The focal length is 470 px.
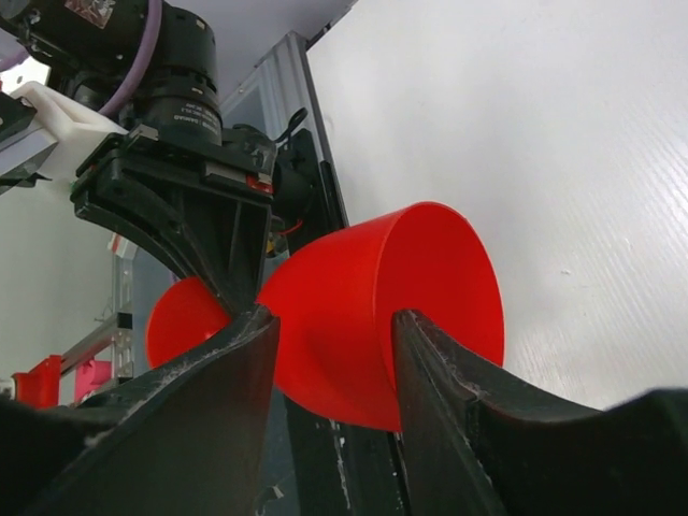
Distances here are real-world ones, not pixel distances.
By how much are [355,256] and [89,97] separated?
233mm

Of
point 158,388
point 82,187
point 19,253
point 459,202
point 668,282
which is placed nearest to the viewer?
point 158,388

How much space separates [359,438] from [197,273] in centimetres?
28.5

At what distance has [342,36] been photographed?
63.2 centimetres

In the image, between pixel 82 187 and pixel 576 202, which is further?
pixel 576 202

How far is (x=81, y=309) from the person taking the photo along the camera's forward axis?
236.4 centimetres

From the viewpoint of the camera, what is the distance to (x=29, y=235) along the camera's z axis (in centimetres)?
233.6

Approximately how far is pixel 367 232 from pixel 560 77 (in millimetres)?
345

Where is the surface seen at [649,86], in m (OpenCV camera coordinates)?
(0.241, -0.135, 0.362)

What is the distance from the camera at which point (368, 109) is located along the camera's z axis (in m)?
0.567

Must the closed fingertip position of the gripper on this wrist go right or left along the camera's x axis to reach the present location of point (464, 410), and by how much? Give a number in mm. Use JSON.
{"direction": "right", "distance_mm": 20}

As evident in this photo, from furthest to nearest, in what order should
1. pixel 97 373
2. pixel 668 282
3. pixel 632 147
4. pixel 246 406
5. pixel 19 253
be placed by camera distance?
1. pixel 19 253
2. pixel 97 373
3. pixel 632 147
4. pixel 668 282
5. pixel 246 406

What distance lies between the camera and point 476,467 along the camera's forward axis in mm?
57

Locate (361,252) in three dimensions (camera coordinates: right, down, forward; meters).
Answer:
(0.006, -0.002, 0.157)

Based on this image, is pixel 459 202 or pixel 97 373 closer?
pixel 459 202

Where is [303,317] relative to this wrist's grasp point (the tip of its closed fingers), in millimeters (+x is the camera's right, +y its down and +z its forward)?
(-11, 4, 18)

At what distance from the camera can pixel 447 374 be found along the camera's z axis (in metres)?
0.087

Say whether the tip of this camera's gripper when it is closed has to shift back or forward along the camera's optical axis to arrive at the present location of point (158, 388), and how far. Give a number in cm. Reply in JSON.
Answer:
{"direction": "back", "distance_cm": 7.3}

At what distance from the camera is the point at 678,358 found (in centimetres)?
31.5

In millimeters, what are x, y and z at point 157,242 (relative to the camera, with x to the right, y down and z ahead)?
(-108, -9, 269)

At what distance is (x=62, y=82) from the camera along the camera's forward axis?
0.293 m

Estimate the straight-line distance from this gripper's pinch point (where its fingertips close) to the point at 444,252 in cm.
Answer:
5.4

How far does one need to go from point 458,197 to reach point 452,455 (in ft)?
1.343

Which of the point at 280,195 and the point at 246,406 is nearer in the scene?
the point at 246,406

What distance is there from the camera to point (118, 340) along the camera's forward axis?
0.852 m

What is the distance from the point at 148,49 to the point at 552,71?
0.341 metres

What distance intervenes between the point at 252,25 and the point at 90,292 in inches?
86.51
